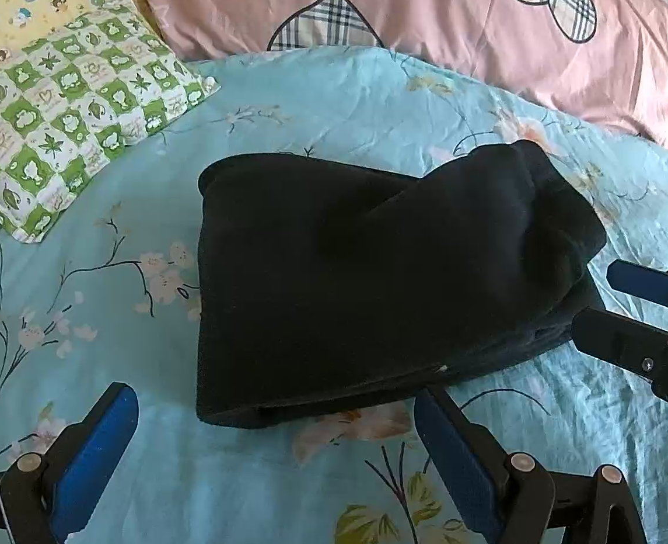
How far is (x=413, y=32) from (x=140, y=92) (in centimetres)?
38.6

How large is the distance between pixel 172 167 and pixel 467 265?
0.294 metres

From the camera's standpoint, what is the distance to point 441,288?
0.163 meters

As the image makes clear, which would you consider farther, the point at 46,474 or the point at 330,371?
the point at 330,371

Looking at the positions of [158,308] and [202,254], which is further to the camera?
[158,308]

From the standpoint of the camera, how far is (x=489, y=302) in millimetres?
162

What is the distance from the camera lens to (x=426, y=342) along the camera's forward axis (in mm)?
150

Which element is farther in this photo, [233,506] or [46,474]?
[233,506]

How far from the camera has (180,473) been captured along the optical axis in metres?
0.142

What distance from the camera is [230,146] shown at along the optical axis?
0.354 m

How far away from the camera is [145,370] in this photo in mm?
180

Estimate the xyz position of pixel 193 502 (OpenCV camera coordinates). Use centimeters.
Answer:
(-6.1, 10.7, 13.2)

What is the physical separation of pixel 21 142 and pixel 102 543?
35.8cm

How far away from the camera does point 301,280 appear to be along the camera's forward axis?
0.162m

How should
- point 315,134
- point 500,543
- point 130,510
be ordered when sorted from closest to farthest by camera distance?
point 500,543 → point 130,510 → point 315,134

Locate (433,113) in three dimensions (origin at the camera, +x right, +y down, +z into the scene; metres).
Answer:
(0.132, -0.200, 0.416)

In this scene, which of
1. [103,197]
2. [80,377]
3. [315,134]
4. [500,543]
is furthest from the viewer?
[315,134]

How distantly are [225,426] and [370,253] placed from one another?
11.1 cm

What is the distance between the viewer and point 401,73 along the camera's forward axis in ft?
1.479

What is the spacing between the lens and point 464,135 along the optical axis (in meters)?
0.396

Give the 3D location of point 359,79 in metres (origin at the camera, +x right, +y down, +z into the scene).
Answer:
(0.043, -0.260, 0.438)

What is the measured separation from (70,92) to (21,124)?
2.89 inches

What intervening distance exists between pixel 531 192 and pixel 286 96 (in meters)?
0.345
